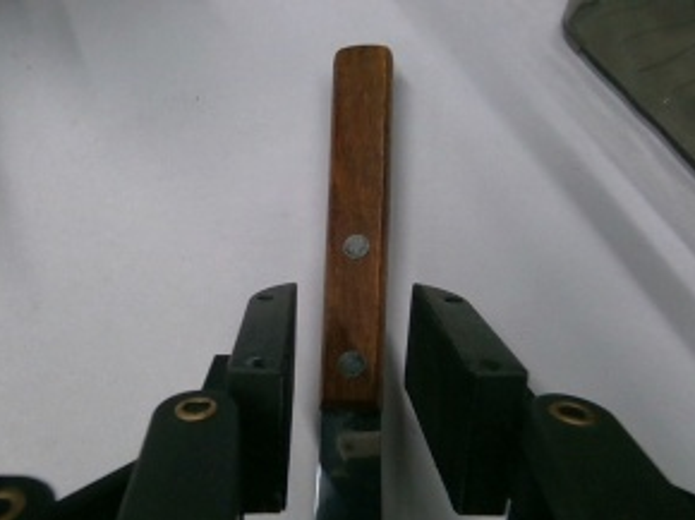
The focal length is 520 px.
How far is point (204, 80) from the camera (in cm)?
16.2
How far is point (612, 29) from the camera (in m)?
0.13
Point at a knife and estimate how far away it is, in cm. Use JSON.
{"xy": [348, 518], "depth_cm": 8.6}
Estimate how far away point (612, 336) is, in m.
0.11
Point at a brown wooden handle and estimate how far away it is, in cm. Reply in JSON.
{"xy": [363, 63], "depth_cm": 12.9}
